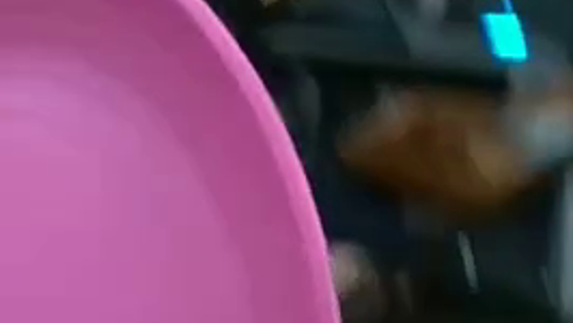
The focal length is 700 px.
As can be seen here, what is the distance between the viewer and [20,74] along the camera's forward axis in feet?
0.463

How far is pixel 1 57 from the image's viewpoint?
0.142 m

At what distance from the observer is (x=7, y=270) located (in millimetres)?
137

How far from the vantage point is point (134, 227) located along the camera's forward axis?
0.425ft

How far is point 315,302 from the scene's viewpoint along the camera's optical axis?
0.305ft

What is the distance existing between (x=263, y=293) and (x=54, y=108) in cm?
5.8

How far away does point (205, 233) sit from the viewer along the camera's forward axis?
12.2 cm

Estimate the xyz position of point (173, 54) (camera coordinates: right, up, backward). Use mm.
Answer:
(-20, 18, -121)

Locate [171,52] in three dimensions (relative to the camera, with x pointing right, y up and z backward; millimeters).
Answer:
(-20, 18, -121)

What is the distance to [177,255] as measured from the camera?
0.411ft

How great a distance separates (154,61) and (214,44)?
0.066 feet

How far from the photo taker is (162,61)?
0.407 ft

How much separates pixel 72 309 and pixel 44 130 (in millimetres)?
36

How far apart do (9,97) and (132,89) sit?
0.030 meters

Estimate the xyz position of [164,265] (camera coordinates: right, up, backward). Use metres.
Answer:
(-0.023, -0.019, -0.126)

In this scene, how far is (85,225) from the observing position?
0.438ft
